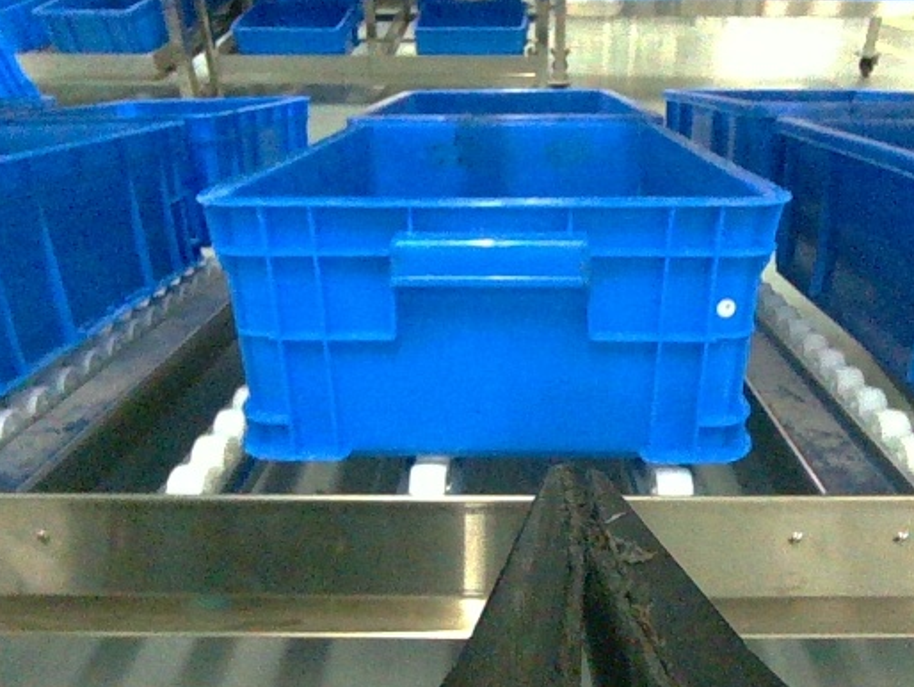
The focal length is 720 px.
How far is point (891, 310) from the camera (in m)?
0.56
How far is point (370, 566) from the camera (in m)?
0.36
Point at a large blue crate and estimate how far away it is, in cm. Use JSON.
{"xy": [491, 283], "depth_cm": 36.1}
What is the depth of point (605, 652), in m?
0.08
